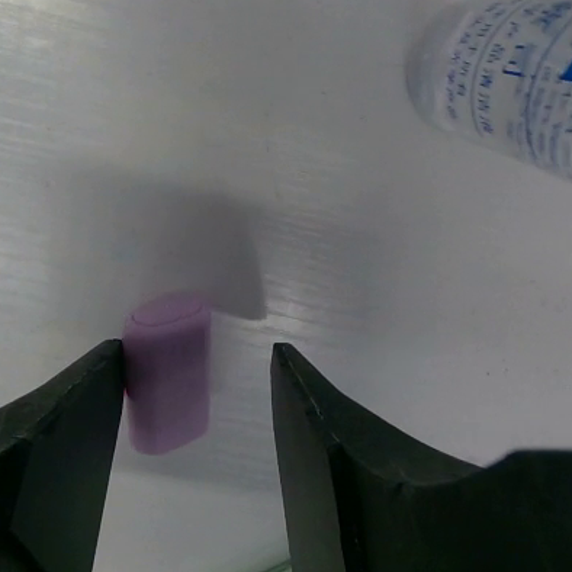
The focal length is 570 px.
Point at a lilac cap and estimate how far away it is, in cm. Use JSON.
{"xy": [167, 333], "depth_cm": 13.8}
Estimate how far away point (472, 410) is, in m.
0.185
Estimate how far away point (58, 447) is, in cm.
9.1
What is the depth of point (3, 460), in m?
0.072
